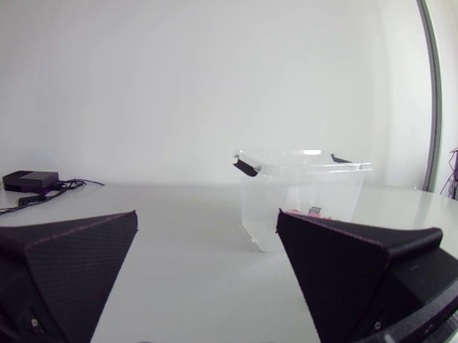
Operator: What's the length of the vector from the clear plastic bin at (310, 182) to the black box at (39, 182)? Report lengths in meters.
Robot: 0.816 m
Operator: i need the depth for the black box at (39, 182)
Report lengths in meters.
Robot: 0.622 m
